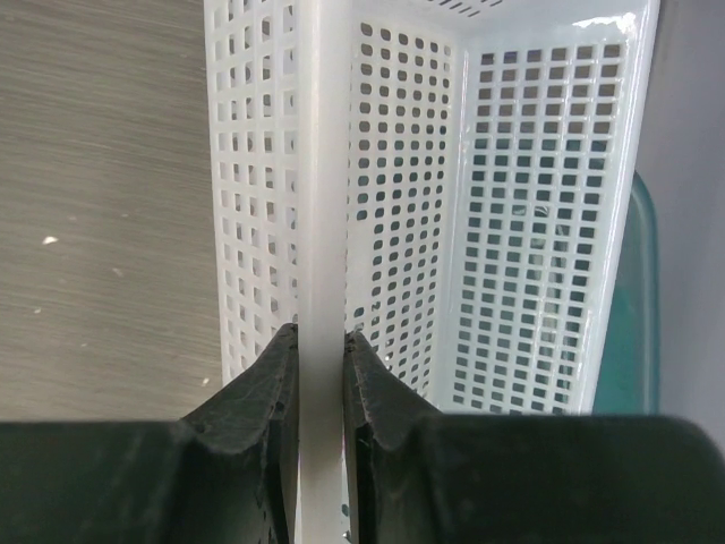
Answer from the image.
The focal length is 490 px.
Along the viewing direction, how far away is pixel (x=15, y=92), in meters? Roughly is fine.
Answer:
0.41
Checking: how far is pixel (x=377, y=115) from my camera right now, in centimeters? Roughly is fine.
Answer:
23
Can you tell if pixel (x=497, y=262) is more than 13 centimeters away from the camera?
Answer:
yes
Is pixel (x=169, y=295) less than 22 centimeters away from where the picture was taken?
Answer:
no
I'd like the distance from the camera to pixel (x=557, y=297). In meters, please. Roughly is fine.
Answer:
0.29
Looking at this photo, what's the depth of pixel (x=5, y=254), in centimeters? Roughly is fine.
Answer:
41
